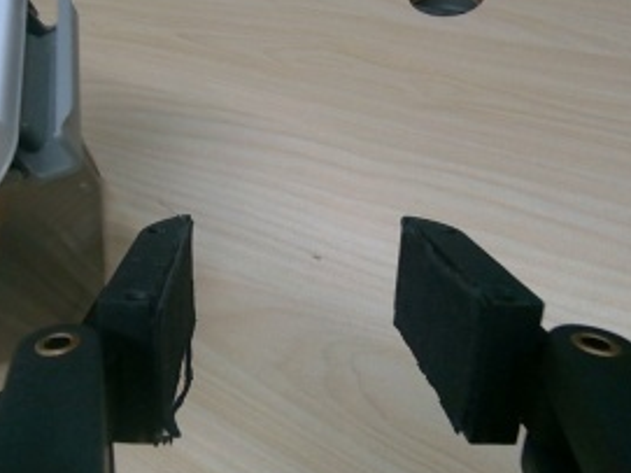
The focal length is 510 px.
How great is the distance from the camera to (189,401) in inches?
9.02

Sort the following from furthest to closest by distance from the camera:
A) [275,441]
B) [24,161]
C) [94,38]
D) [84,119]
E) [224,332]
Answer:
[94,38] > [84,119] > [224,332] > [275,441] > [24,161]

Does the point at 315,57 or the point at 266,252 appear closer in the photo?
the point at 266,252

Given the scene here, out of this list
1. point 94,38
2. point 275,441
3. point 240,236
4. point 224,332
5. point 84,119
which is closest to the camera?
point 275,441

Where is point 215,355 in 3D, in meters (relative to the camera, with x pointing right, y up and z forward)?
(-0.048, -0.057, 0.239)

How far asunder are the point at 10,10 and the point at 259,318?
0.555 feet

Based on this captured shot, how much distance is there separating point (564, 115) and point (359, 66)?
120 millimetres

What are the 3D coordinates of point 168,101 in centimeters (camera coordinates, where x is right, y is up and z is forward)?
(-9.8, 9.1, 32.7)

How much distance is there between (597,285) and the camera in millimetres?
242

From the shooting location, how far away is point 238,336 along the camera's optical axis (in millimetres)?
243

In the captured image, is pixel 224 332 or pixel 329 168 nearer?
pixel 224 332

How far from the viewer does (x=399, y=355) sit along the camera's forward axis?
233 mm

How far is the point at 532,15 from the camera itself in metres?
0.33

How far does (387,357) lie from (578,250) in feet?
0.34

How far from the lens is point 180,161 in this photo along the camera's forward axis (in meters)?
0.30

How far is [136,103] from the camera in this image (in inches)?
12.97

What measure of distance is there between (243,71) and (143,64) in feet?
0.26

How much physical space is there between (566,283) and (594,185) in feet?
0.19

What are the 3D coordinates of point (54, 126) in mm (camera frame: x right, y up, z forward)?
(-94, 39, 171)

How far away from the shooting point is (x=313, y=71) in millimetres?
327

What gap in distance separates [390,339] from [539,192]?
10.8 centimetres

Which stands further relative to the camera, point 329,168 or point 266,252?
point 329,168

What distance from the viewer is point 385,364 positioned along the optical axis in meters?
0.23
